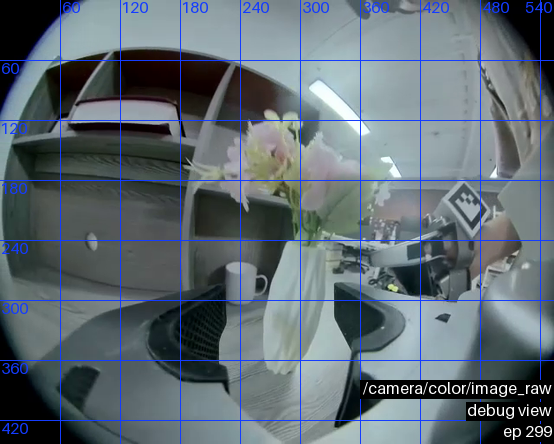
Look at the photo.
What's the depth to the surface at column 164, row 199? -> 25.4 cm from the camera.
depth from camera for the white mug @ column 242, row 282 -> 30.6 cm or so.
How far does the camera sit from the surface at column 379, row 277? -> About 151.8 cm from the camera.
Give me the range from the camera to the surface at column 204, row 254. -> Somewhere near 31.6 cm.
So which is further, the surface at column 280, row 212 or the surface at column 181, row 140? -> The surface at column 280, row 212 is the farther one.
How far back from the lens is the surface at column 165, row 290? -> Its depth is about 26.3 cm.
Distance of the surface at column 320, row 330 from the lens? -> It's about 25.7 cm away.
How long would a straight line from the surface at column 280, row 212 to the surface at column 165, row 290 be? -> ~41.5 cm
